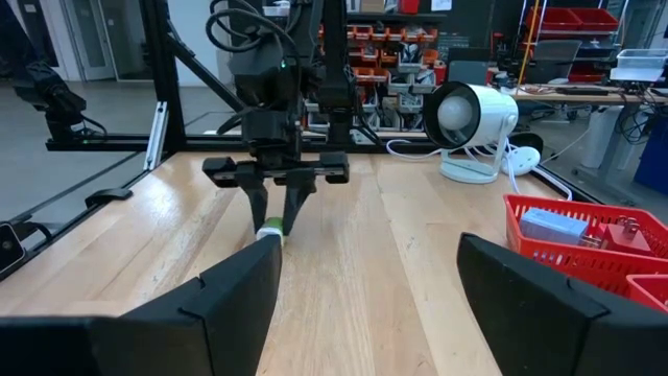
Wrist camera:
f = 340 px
How far does the TCP still need to travel forward to reach the level of the red tray at column 601, row 266? 167 millimeters
Looking at the image, is the red tray at column 601, row 266 situated on the gripper's left or right? right
Compute the up-down displacement of the red tray at column 601, row 266 from the gripper's pointing axis in the gripper's frame. 120 millimeters down
